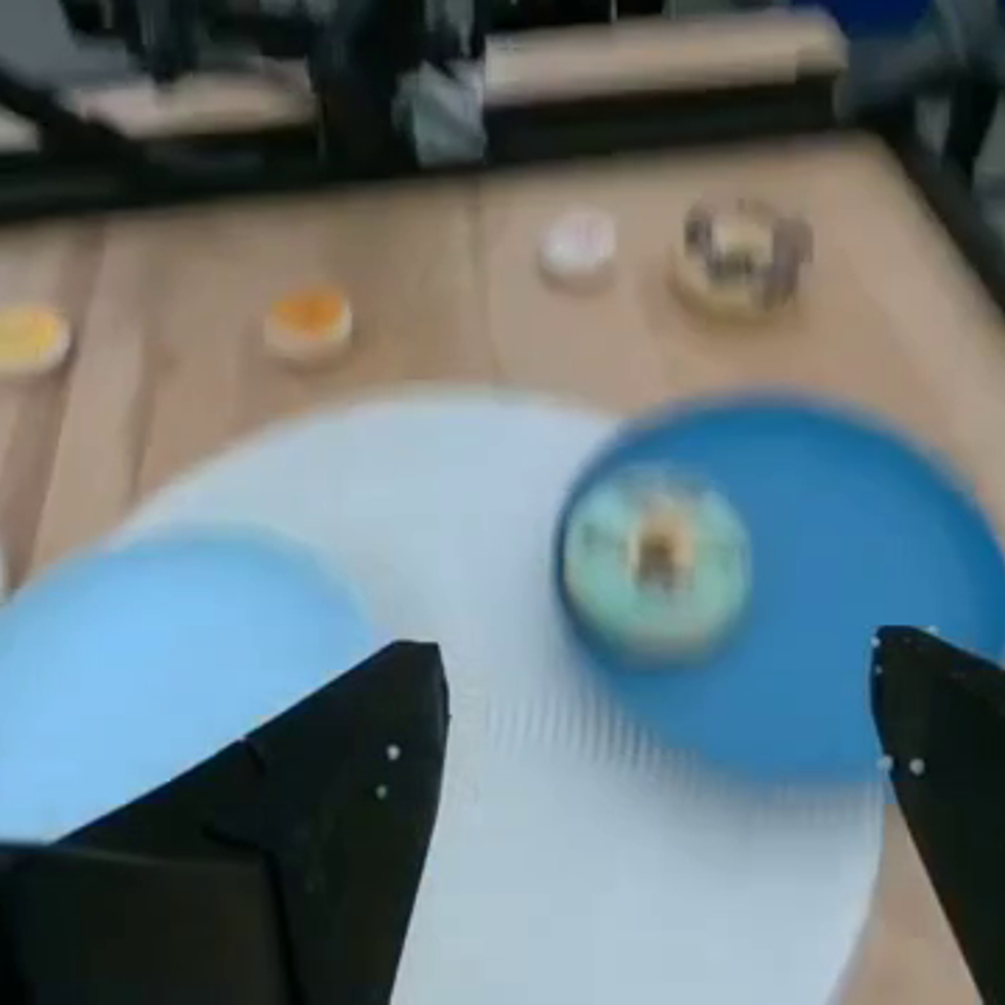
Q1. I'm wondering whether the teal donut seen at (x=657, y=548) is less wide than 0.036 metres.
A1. no

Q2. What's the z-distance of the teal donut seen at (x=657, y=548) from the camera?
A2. roughly 0.382 metres

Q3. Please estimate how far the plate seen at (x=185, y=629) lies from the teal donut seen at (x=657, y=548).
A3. roughly 0.212 metres

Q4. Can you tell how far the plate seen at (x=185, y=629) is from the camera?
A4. roughly 0.399 metres

